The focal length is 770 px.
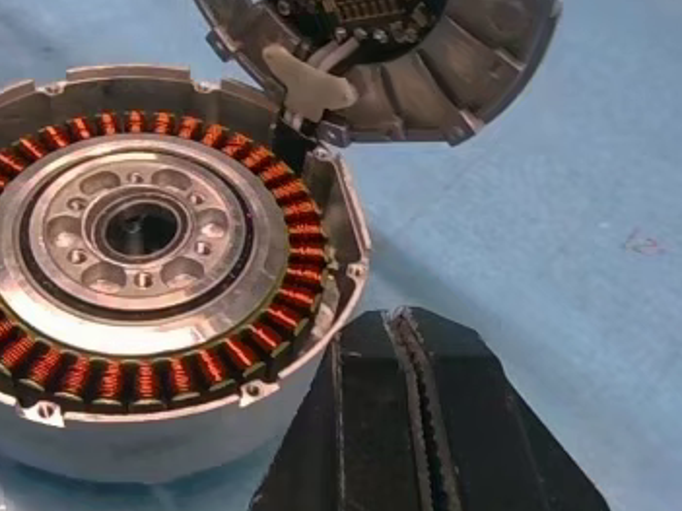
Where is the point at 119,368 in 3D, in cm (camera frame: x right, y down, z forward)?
(-4.1, 2.1, 14.0)

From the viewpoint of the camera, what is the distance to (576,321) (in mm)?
201

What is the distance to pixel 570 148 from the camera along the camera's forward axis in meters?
0.24

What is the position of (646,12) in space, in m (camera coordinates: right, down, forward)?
(0.121, -0.096, 0.309)

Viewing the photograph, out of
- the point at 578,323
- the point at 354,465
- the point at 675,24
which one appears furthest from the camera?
the point at 675,24

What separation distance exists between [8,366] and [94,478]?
2.6cm

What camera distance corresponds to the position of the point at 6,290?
0.15 m

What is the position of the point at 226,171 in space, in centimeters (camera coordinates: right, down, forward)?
(-2.6, -1.9, 17.4)

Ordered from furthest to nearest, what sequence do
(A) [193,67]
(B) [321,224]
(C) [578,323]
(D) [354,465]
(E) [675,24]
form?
(E) [675,24] > (A) [193,67] > (C) [578,323] > (B) [321,224] > (D) [354,465]

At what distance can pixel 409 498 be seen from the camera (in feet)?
0.22

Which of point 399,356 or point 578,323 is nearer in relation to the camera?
point 399,356

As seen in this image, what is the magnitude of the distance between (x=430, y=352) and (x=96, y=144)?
0.377 feet

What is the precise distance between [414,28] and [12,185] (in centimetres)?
9.1

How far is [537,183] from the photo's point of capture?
0.23 metres

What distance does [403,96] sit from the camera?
0.522ft

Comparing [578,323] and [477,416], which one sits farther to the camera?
[578,323]

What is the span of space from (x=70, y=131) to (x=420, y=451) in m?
0.14

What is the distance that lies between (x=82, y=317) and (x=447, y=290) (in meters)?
0.09

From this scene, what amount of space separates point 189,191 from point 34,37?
111 mm

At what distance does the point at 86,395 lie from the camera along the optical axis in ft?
0.45

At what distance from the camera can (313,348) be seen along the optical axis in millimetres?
148

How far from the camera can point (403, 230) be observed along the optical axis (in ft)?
0.69

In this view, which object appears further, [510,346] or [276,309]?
[510,346]
